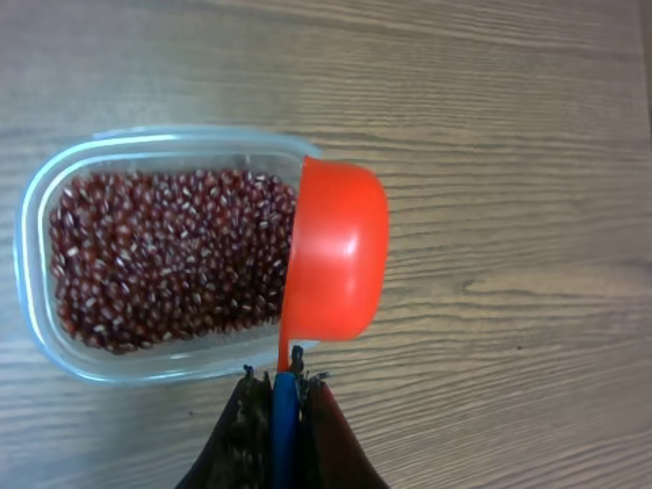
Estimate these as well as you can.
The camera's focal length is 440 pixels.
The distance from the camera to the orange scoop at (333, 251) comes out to 0.123 metres.
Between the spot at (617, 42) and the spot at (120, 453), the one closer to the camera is the spot at (120, 453).
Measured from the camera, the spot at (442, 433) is 0.353 metres away.
